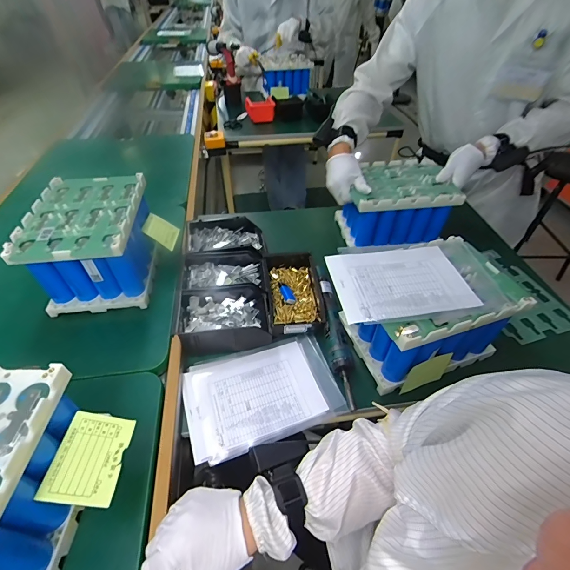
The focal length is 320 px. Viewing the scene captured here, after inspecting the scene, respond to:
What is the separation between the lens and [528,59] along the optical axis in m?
0.666

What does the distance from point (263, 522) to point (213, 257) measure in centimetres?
48.7

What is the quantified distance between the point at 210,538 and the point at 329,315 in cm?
38.9

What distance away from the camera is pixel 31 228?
548 millimetres

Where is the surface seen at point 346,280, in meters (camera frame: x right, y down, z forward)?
(0.098, -0.007, 0.514)

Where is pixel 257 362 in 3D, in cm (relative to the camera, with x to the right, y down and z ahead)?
(-5.1, 14.2, 59.1)

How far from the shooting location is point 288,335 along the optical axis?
62.2 cm

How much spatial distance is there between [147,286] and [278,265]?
10.69 inches

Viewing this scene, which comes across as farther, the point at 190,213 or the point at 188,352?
the point at 190,213

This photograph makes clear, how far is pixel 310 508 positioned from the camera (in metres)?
0.369

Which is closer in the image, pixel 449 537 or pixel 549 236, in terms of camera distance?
pixel 449 537

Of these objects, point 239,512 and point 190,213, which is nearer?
point 239,512

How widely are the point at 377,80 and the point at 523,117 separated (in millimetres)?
336

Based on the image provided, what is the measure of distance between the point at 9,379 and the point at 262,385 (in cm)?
34.2

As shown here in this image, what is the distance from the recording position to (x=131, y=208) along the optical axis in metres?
0.581

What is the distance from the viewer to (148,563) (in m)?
0.328

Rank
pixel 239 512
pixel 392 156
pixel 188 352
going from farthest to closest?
1. pixel 392 156
2. pixel 188 352
3. pixel 239 512

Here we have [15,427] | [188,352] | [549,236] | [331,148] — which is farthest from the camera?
[549,236]

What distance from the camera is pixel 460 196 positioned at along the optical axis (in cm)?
68.6

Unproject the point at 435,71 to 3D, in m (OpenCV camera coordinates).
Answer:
(0.377, -0.533, 0.806)

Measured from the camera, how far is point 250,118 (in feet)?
4.575

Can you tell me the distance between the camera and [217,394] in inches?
21.58

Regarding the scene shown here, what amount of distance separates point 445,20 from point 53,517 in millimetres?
1131
